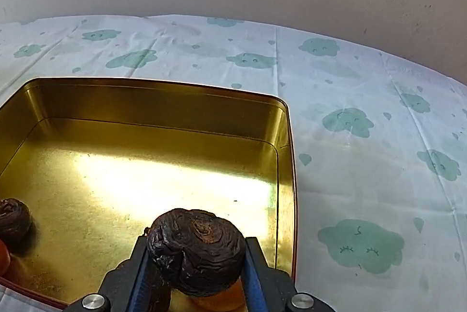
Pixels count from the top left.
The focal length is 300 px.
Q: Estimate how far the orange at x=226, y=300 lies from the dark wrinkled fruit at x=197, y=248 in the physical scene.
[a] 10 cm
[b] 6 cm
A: [b]
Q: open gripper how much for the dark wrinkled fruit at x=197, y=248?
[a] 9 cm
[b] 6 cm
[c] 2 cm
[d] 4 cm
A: [d]
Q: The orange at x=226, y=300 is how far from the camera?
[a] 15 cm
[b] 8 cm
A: [a]
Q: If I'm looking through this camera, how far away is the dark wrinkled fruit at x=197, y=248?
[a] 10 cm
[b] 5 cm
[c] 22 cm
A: [a]
